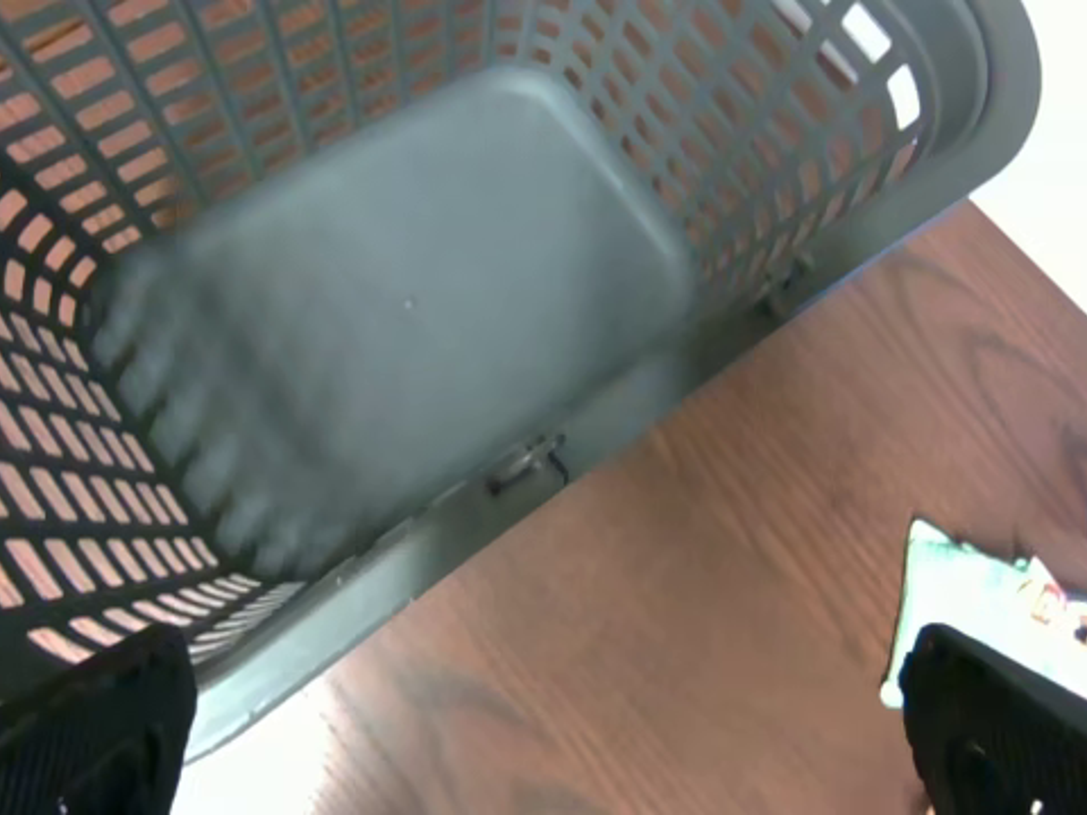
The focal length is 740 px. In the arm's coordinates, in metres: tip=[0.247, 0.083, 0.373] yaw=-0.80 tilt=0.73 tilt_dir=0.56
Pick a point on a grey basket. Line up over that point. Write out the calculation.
Grey basket: pixel (198, 415)
Where the gripper would land: (426, 612)
Error right in the image ≈ -0.148 m
Error up in the image ≈ 0.119 m
Image right, in the arm's axes = (cos(yaw), sin(yaw)) = (cos(-0.80), sin(-0.80)) = (0.697, -0.717)
Image up, in the arm's axes = (-sin(yaw), cos(yaw)) = (0.717, 0.697)
Move = error right × image right + error up × image up = -0.148 × (0.697, -0.717) + 0.119 × (0.717, 0.697) = (-0.018, 0.189) m
New position = tip + move = (0.247, 0.083) + (-0.018, 0.189) = (0.229, 0.272) m
Distance to move = √((-0.018)² + 0.189²) = 0.190 m
Lined up before moving (within 0.02 m)? 0.190 ≥ 0.02, so no
